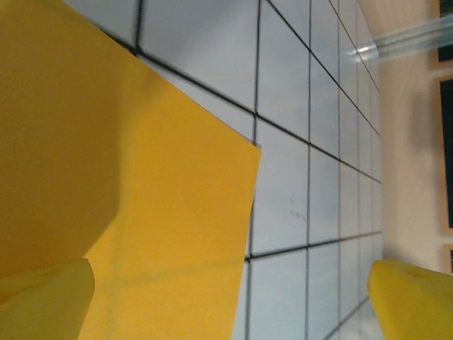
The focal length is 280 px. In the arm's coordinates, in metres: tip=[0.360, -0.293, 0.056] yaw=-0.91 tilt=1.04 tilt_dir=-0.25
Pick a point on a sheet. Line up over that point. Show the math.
Sheet: at (142, 178)
Spot straight below the gripper: (141, 255)
Offset right in the picture ≈ -0.001 m
Offset up in the picture ≈ 0.034 m
Picture right, in the arm's axes = (cos(yaw), sin(yaw)) = (cos(-0.91), sin(-0.91)) = (0.614, -0.790)
Picture up, in the arm's axes = (-sin(yaw), cos(yaw)) = (0.790, 0.614)
Move = offset right × picture right + offset up × picture up = -0.001 × (0.614, -0.790) + 0.034 × (0.790, 0.614) = (0.026, 0.022) m
Target = tip + move = (0.360, -0.293) + (0.026, 0.022) = (0.386, -0.271) m
Distance to move = √(0.026² + 0.022²) = 0.034 m
Lined up before moving (within 0.02 m)? 0.034 ≥ 0.02, so no
